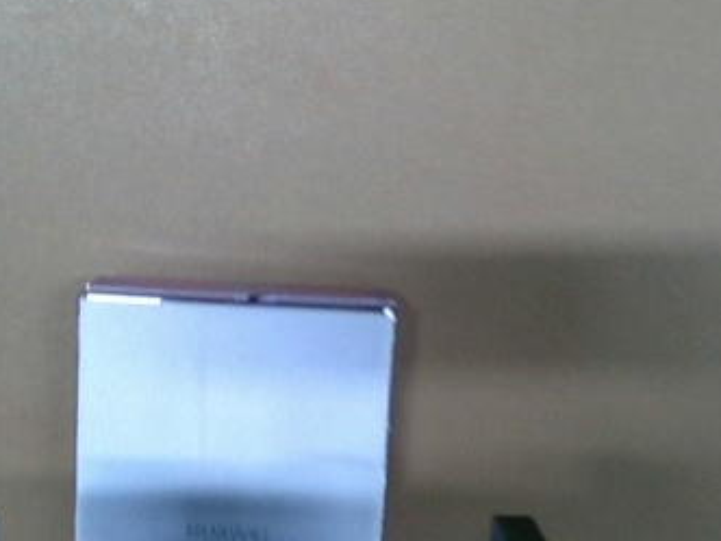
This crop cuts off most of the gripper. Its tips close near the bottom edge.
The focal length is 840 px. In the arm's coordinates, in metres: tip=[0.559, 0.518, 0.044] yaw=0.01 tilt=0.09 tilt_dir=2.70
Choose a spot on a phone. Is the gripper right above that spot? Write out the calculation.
Phone: at (231, 422)
Where the gripper would land: (272, 473)
Error right in the picture ~ -0.010 m
Error up in the picture ~ 0.012 m
Picture right, in the arm's axes = (cos(yaw), sin(yaw)) = (cos(0.01), sin(0.01)) = (1.000, 0.010)
Picture up, in the arm's axes = (-sin(yaw), cos(yaw)) = (-0.010, 1.000)
Move = error right * picture right + error up * picture up = -0.010 * (1.000, 0.010) + 0.012 * (-0.010, 1.000) = (-0.010, 0.012) m
Goal = tip + move = (0.559, 0.518) + (-0.010, 0.012) = (0.549, 0.530) m
Distance to move = sqrt((-0.010)**2 + 0.012**2) = 0.016 m
Lined up (within 0.02 m)? 0.016 < 0.02, so yes
